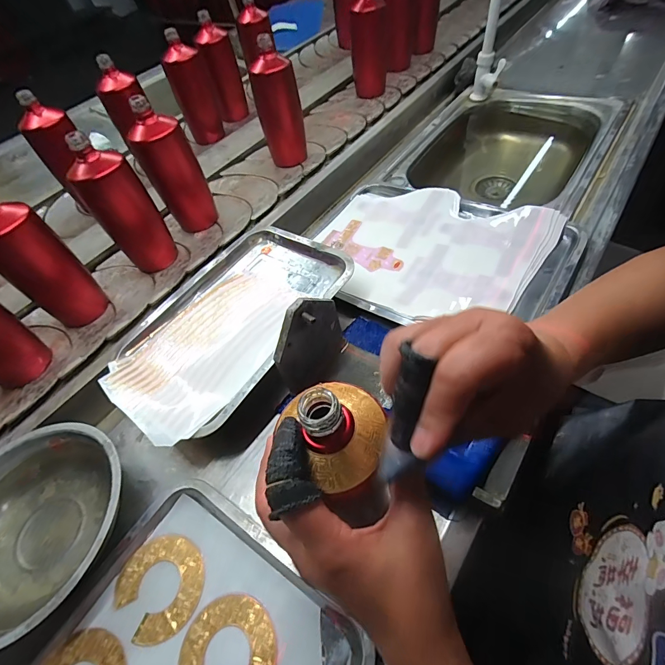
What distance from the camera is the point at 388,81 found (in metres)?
0.955

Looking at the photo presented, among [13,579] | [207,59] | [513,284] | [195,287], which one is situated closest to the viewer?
[13,579]

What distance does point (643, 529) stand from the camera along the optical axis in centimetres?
23.6

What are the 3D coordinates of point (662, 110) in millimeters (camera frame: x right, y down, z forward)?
(641, -430, 716)

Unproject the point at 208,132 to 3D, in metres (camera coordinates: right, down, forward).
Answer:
(-0.307, -0.497, 0.914)

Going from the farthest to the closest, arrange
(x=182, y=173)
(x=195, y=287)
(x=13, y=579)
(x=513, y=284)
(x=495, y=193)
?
1. (x=495, y=193)
2. (x=182, y=173)
3. (x=195, y=287)
4. (x=513, y=284)
5. (x=13, y=579)

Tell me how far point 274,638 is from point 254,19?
3.908ft

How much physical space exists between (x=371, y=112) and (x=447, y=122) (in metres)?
0.179

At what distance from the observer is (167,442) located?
0.380 metres

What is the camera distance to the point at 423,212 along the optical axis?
62.4 centimetres

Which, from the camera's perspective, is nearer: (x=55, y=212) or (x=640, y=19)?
(x=55, y=212)

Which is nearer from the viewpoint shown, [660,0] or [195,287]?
[195,287]

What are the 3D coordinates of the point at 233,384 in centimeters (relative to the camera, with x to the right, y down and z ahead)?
(-11.4, 5.9, 42.4)

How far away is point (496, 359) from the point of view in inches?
6.94

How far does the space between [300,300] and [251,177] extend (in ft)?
1.657

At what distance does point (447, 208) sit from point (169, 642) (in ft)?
2.146

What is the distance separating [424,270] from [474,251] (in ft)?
0.274

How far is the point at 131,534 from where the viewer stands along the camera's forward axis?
0.369 m

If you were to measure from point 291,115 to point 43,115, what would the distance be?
43.7cm

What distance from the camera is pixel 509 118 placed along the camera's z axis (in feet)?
2.858

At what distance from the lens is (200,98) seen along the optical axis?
0.852m

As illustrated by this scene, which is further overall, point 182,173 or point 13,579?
point 182,173

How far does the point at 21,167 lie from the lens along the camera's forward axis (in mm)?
974
